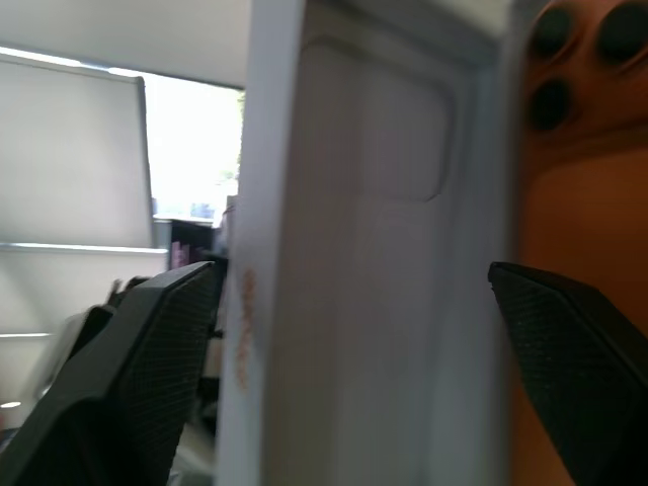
What distance is the spot at pixel x=612, y=323 from the camera at in inches? No need to be exact.
I'd estimate 3 inches.
Any idea how far the spot at pixel x=609, y=439 is from the spot at pixel x=154, y=323 in inches? No need to be exact.
3 inches
how far away is the spot at pixel x=261, y=315 from the spot at pixel x=68, y=369
I need it in inches. No need to be exact.
About 2 inches.
The spot at pixel x=612, y=323 is how far from the spot at pixel x=592, y=458 in inches? No need to be exact.
approx 1 inch
Does the spot at pixel x=592, y=458 sit beyond the 5 inches mark from the camera? Yes or no?
no
